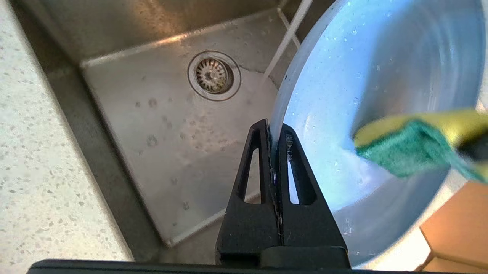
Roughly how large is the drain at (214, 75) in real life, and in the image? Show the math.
Physical size ≈ 11.3 cm
Edge pixels: (188, 75), (240, 75)
Size in the image = 240 - 188 = 52 px
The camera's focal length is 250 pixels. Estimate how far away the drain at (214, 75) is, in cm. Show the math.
Distance = focal length × physical size / size in the image = 250 × 11.3 / 52 = 54.3 cm
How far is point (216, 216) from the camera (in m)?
0.475
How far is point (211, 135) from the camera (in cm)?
50.5
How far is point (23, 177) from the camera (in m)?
0.235
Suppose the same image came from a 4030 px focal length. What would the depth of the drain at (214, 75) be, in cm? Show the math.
Distance = focal length × physical size / size in the image = 4030 × 11.3 / 52 = 875.8 cm
